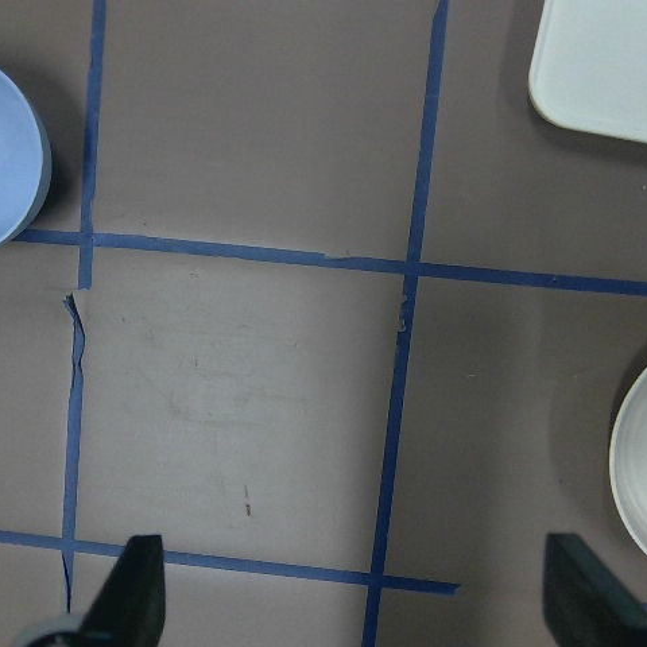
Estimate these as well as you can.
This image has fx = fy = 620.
the plate at pixel (642, 457) ahead of fingertips along the tool axis: 29cm
the plate at pixel (642, 457) horizontal side vs hand: right
